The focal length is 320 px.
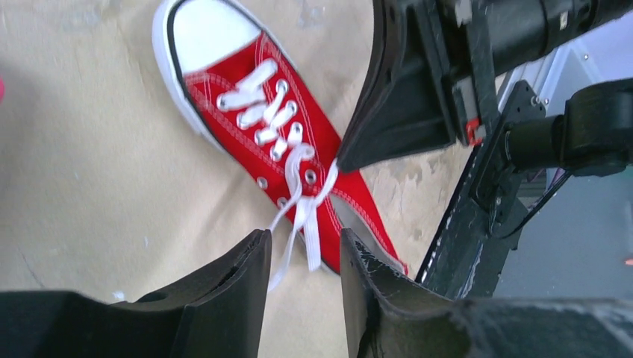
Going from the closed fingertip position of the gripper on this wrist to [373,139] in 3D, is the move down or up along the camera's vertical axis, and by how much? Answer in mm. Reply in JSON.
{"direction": "up", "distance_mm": 53}

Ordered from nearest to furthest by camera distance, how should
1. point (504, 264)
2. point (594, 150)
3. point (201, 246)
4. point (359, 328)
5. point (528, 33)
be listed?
point (359, 328)
point (528, 33)
point (201, 246)
point (594, 150)
point (504, 264)

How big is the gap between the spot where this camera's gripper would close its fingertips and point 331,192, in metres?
0.09

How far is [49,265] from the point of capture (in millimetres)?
192

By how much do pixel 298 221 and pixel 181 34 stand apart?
0.457ft

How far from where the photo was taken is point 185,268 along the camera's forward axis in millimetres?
229

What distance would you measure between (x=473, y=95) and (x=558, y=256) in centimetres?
42.8

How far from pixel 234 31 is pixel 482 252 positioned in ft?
1.17

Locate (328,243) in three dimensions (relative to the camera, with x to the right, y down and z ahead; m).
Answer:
(0.005, 0.045, 0.236)

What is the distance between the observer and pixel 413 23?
6.17 inches

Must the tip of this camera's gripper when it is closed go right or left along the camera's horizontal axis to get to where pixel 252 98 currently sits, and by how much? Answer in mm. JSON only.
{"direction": "left", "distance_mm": 38}

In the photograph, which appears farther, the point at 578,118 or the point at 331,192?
the point at 578,118

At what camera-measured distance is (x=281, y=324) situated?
26.2cm

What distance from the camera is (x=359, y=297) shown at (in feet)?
0.26

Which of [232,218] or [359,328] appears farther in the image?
[232,218]

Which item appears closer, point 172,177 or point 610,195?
point 172,177

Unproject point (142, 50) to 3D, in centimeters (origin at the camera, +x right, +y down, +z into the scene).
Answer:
(-12.5, -9.2, 22.3)

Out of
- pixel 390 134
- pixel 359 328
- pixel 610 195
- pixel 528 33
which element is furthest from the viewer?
pixel 610 195

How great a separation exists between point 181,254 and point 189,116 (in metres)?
0.10

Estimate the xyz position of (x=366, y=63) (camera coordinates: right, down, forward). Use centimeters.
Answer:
(4.5, -11.8, 32.0)

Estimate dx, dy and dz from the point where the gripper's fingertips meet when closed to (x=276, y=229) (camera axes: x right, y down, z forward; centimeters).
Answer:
(-2.9, 1.4, 11.6)

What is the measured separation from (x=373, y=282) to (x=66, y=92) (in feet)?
0.74

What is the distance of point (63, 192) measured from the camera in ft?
0.65

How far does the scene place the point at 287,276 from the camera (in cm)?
26.8

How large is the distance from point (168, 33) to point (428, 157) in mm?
276

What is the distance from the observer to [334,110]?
299 mm

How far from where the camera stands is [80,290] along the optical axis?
7.81 inches
